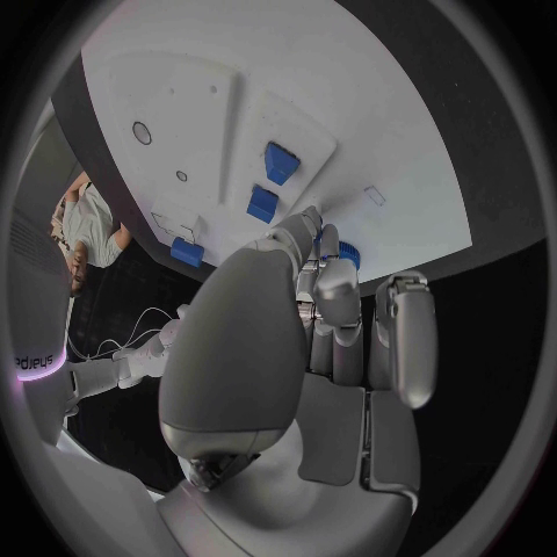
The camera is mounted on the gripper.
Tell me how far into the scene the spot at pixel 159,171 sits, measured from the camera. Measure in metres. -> The spot at pixel 159,171 sits about 0.117m away.
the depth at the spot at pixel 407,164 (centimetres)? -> Its depth is about 7.3cm.
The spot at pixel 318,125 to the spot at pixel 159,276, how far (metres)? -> Looks like 1.533m.
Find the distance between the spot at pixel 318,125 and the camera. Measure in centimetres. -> Looks like 7.6cm.
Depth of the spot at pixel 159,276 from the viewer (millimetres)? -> Looks like 1149mm.
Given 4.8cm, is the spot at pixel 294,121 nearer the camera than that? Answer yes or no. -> no
